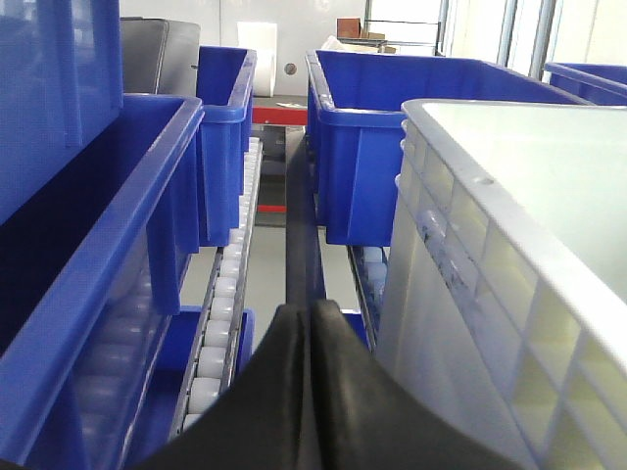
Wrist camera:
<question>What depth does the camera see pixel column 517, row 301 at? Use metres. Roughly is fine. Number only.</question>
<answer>0.15</answer>
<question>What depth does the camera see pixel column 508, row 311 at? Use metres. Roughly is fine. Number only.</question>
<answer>0.16</answer>
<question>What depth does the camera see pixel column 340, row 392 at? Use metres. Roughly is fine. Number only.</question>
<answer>0.08</answer>
